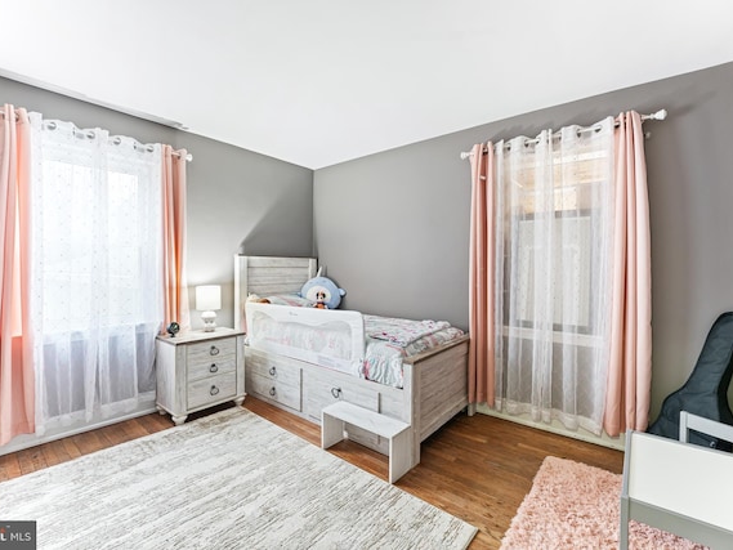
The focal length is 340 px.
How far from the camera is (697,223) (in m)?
2.22

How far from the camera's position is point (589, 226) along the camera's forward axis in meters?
2.46

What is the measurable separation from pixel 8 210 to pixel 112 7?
1503 mm

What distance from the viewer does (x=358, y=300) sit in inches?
157

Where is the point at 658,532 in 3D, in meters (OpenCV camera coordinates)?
(1.38, 1.22, 1.66)

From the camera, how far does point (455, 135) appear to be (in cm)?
318

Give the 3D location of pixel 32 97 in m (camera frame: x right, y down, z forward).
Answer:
(-2.30, -1.23, 2.32)

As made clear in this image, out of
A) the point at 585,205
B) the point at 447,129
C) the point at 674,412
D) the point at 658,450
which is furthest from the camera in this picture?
the point at 447,129

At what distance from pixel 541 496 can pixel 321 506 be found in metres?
1.19

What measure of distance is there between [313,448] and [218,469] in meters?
0.60

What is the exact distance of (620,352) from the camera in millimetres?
2321

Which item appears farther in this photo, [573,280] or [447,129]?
[447,129]

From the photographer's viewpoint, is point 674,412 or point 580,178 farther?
point 580,178

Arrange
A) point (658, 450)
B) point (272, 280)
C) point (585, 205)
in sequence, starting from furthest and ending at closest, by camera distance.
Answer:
point (272, 280)
point (585, 205)
point (658, 450)

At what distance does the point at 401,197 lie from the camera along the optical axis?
11.7 ft

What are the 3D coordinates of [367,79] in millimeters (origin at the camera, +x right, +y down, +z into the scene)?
(6, -1303, 2289)

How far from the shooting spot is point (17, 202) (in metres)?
2.21

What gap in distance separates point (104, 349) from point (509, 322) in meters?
3.17

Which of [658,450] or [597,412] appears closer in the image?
[658,450]

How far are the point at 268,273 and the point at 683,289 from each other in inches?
137

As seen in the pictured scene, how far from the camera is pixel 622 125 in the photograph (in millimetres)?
2314

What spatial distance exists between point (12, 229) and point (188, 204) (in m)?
1.23

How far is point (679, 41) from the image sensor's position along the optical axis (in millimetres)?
1932
